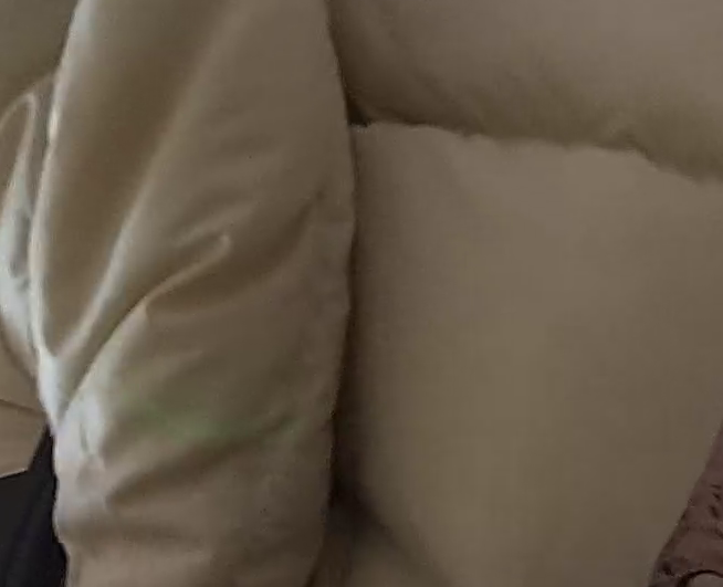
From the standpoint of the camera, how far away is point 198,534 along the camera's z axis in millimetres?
67

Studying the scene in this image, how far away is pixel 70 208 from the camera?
0.221 feet

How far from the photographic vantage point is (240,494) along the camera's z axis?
6.7 centimetres

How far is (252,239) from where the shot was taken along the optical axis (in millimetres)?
64

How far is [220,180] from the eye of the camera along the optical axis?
0.207 feet

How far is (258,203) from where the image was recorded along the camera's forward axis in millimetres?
64

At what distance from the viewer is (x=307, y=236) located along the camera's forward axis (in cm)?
6.7

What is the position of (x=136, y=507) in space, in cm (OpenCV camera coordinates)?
(-2.3, 2.3, 6.7)

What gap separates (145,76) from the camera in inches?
2.50

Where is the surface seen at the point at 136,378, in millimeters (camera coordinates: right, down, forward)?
(-22, 9, 65)

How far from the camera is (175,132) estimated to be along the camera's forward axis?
2.51 inches
